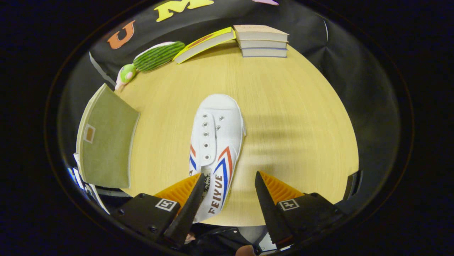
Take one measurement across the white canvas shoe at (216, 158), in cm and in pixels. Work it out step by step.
Real size ≈ 7.1 cm
Edge pixels: (189, 154), (237, 162)
Size in the image = sqrt((237 - 189)^2 + (162 - 154)^2) = 49 px
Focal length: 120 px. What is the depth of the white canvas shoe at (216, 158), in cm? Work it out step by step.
Depth = focal length * real size / size in the image = 120 * 7.1 / 49 = 17.4 cm
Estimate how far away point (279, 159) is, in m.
0.185
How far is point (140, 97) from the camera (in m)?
0.332
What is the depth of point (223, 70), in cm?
29.6
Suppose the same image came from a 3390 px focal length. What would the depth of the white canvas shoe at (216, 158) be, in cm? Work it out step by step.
Depth = focal length * real size / size in the image = 3390 * 7.1 / 49 = 491.2 cm
